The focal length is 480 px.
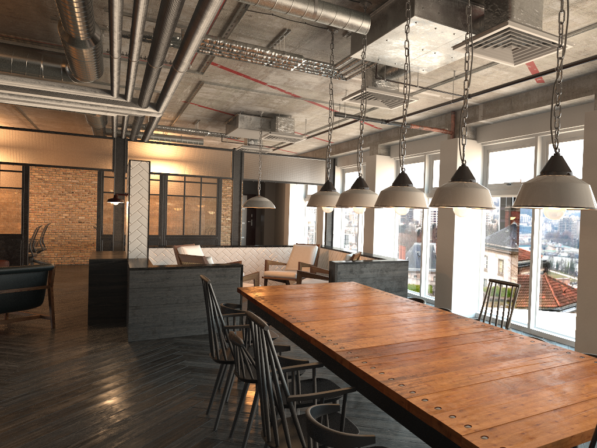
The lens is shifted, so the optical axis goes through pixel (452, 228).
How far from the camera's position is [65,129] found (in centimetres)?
1038

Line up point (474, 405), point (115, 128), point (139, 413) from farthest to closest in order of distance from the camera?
1. point (115, 128)
2. point (139, 413)
3. point (474, 405)

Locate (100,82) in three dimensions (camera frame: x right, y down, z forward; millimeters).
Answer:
(-4562, -1895, 6282)

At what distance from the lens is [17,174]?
28.7 ft

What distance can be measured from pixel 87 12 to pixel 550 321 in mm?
5488

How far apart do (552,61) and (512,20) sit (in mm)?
1765

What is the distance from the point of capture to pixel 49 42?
478 centimetres

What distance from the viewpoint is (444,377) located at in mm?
2163

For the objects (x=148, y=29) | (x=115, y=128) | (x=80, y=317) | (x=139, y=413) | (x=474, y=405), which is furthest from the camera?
(x=115, y=128)

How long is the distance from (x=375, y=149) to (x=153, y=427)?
6.91m

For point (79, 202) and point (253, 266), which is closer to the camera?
point (253, 266)

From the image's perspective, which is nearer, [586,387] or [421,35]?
[586,387]

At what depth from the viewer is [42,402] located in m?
3.68

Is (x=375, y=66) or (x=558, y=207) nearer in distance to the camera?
(x=558, y=207)

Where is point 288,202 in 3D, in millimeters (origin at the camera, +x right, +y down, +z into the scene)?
(-4739, -775, 14054)

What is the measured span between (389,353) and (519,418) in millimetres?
951

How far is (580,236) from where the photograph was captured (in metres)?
5.20

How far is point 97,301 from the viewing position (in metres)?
6.16

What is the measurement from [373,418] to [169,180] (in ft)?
28.6

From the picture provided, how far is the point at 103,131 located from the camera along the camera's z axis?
28.3 feet

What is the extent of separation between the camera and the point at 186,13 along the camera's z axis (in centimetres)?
398

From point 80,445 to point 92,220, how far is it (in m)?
11.7

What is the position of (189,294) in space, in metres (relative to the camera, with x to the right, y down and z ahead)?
(-3.09, 0.78, 5.71)
